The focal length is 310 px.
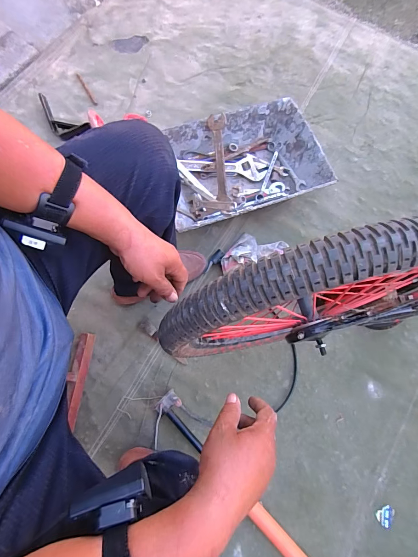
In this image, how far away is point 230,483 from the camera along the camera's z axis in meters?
0.30

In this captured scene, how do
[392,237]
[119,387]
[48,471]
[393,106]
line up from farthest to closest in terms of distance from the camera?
1. [393,106]
2. [119,387]
3. [48,471]
4. [392,237]

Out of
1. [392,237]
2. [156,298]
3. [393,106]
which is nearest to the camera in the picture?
[392,237]

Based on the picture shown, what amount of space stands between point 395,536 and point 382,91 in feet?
4.23

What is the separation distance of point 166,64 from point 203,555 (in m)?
1.30

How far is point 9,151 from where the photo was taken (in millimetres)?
302

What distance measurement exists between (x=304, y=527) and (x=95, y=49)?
1544 millimetres

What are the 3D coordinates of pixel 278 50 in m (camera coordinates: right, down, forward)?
(0.248, -0.817, 1.116)

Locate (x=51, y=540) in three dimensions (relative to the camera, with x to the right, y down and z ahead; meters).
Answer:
(-0.139, 0.231, 0.274)

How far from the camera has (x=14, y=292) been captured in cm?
27.2

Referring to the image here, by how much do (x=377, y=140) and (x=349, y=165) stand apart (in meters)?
0.13

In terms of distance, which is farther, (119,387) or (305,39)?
(305,39)

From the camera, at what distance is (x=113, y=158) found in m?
0.41

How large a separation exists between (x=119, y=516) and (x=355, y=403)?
68.7 cm

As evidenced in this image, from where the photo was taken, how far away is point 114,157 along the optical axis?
0.41 meters

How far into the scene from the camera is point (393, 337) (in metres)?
0.83

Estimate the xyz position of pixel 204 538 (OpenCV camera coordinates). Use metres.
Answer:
(-0.004, 0.223, 0.266)

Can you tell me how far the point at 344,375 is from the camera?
79.9 centimetres

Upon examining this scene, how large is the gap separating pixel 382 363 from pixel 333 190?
1.705 ft

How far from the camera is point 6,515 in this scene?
30.2 cm

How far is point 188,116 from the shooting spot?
1025mm

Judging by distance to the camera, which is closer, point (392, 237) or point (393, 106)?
point (392, 237)

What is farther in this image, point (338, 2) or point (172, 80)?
point (338, 2)
